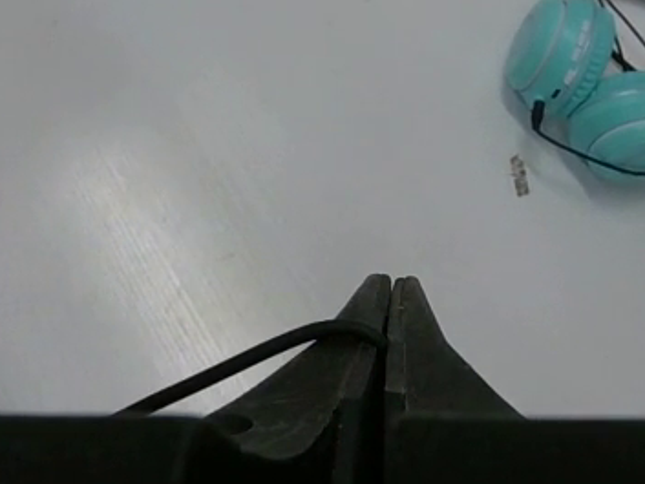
**Question:** Does pixel <329, 360> appear deeper in the image than pixel <594, 240>?
[A] Yes
[B] No
**Answer:** [B] No

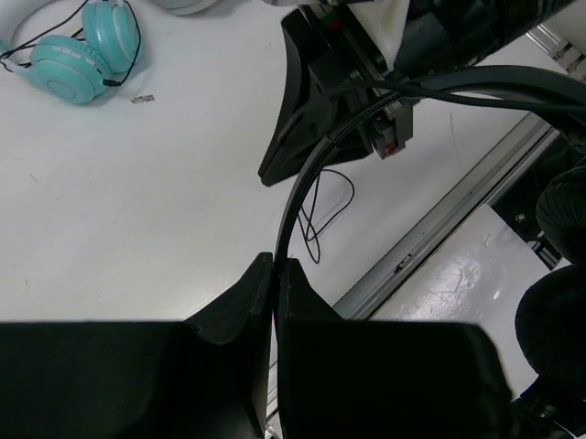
**Question:** Does pixel <533, 16> appear deeper in the image than pixel <76, 280>?
[A] No
[B] Yes
**Answer:** [A] No

